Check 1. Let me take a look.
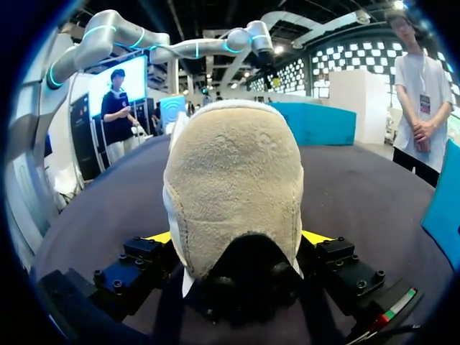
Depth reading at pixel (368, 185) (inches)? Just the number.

8

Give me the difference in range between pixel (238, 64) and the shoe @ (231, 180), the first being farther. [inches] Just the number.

213

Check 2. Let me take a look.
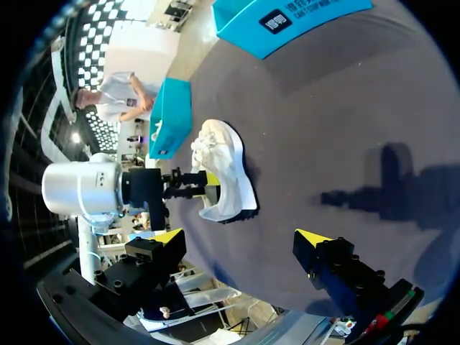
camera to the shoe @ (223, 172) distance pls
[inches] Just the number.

12

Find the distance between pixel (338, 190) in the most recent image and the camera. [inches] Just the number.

8

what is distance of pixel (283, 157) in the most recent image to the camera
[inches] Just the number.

11

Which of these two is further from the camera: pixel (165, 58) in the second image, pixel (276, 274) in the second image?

pixel (165, 58) in the second image

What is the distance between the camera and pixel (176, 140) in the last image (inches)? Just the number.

26

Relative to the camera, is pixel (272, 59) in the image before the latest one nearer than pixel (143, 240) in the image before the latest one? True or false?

False

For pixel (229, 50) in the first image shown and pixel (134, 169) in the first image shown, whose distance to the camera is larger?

pixel (229, 50) in the first image shown

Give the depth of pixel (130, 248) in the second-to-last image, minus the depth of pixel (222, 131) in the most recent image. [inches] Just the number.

-12

